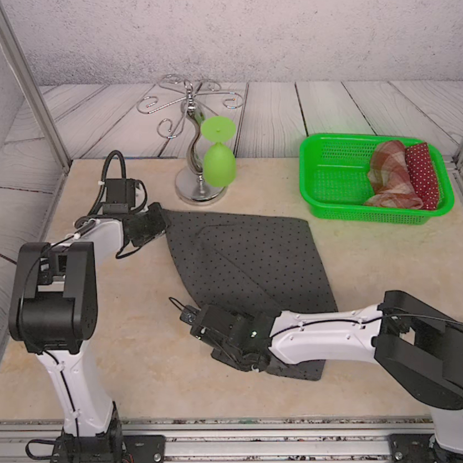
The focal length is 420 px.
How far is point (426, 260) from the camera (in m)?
1.020
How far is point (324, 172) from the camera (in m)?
1.202
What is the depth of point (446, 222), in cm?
108.5
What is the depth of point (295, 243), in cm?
101.5
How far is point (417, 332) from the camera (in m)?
0.540
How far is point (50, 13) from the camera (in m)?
0.940
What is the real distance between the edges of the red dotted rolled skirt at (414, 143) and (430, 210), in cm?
20.7
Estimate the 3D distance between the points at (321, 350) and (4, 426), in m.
0.668
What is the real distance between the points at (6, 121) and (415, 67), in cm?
100.2
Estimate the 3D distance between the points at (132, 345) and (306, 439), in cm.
39.2
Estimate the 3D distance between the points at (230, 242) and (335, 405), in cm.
41.9
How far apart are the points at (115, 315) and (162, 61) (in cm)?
61.2
